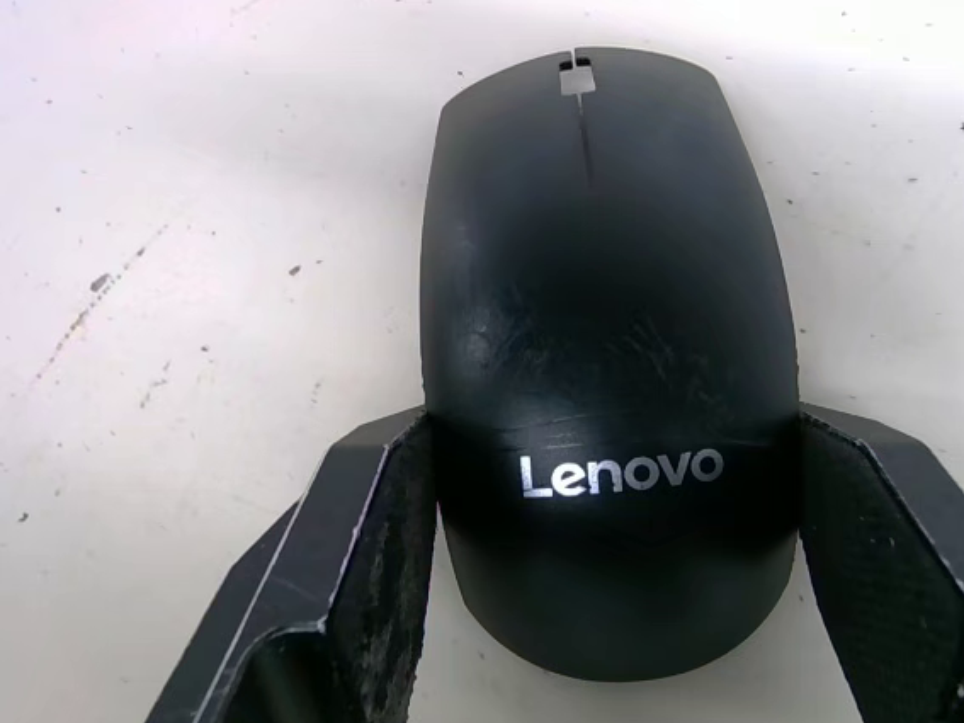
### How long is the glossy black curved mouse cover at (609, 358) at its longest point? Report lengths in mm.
Roughly 100 mm

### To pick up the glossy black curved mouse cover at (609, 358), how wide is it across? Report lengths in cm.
Roughly 5.2 cm

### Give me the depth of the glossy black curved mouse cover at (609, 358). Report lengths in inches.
Roughly 3.3 in

